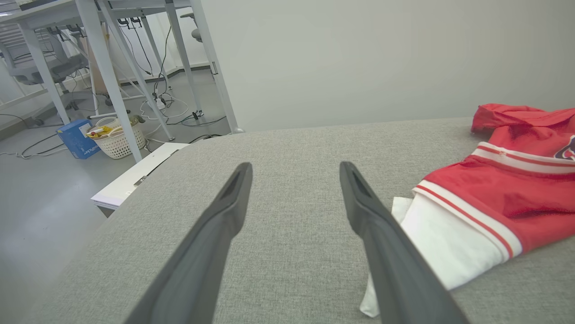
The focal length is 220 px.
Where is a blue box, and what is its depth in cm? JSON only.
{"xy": [82, 146], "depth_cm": 124.3}
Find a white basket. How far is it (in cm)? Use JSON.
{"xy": [112, 143], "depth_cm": 114.4}
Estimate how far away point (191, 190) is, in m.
0.309
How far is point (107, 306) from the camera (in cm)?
18.9
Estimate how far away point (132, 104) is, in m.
2.094
